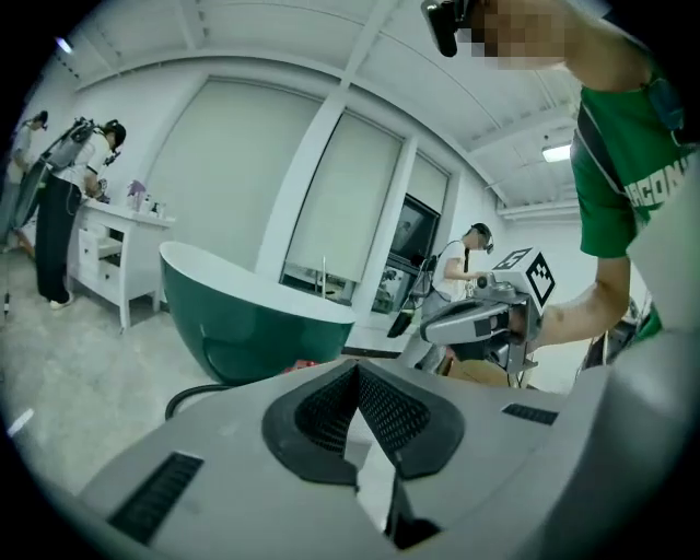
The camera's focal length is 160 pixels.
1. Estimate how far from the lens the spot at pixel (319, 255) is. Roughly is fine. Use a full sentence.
Relative to the camera, the spot at pixel (319, 255) sits at a depth of 158 centimetres.
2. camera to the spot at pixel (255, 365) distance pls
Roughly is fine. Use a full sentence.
Looking through the camera, the spot at pixel (255, 365) is about 74 centimetres away.
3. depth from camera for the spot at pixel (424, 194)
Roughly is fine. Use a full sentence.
Relative to the camera, the spot at pixel (424, 194) sits at a depth of 187 centimetres.
